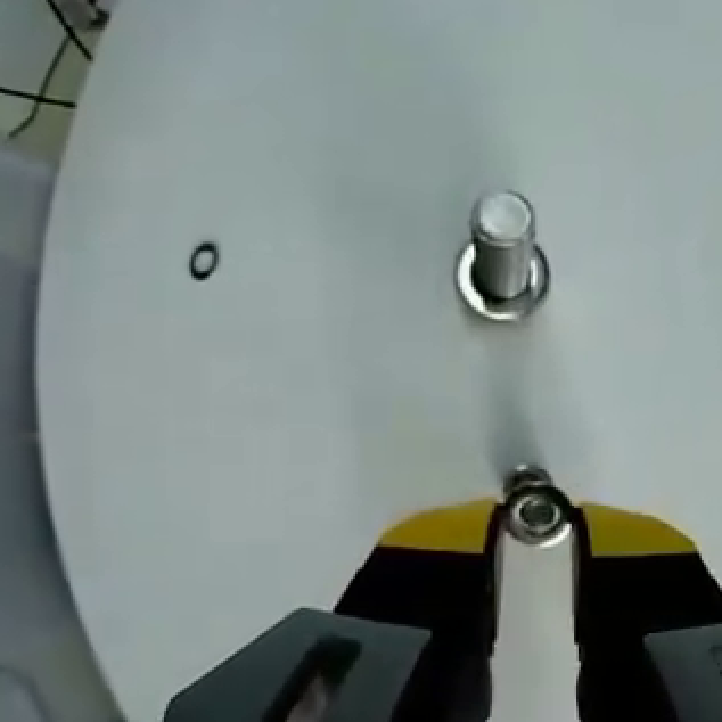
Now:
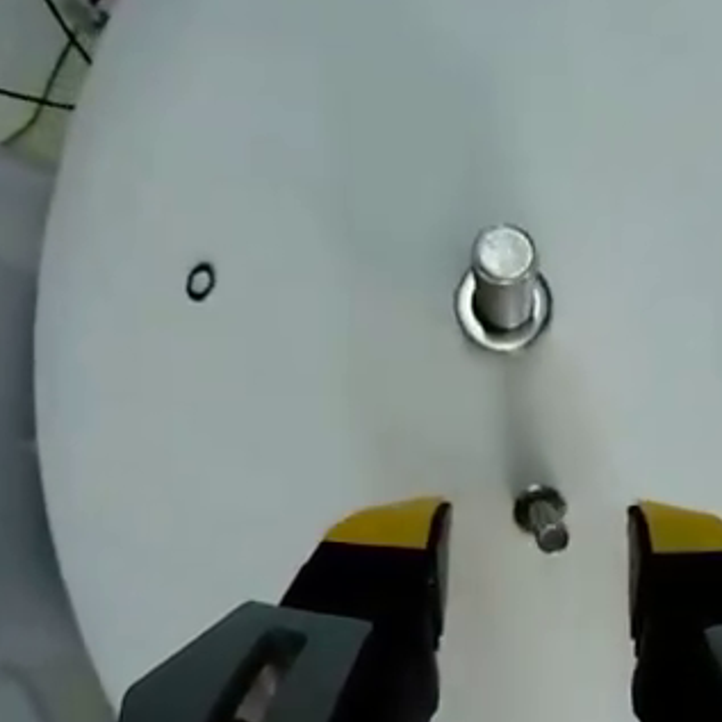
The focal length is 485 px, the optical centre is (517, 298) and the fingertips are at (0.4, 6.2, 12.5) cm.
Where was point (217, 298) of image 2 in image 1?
[220, 278]
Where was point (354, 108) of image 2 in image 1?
[353, 90]
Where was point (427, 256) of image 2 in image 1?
[424, 228]
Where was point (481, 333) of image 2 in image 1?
[480, 303]
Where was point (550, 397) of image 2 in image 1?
[546, 369]
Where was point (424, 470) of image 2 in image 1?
[421, 451]
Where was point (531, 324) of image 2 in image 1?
[529, 294]
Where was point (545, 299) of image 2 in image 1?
[542, 270]
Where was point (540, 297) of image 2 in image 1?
[537, 267]
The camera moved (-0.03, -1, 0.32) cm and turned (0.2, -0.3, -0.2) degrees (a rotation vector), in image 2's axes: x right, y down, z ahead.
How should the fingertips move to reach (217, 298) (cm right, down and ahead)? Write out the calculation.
Match in image 1: (220, 278)
Lens distortion: too large to triangulate
Estimated depth ≈ 19.3 cm
Right of the camera ≈ -13.8 cm
Down from the camera ≈ 0.0 cm
From the fingertips = (right, down, depth) − fingertips = (-13.8, 0.0, 19.3) − (0.4, 6.2, 12.5) = (-14.2, -6.2, 6.8) cm
Between the fingers? no
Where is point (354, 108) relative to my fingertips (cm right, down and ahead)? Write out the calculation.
Match in image 1: (353, 90)
Lens distortion: too large to triangulate
Estimated depth ≈ 22.3 cm
Right of the camera ≈ -8.3 cm
Down from the camera ≈ -9.7 cm
From the fingertips = (right, down, depth) − fingertips = (-8.3, -9.7, 22.3) − (0.4, 6.2, 12.5) = (-8.7, -15.9, 9.8) cm
Between the fingers? no
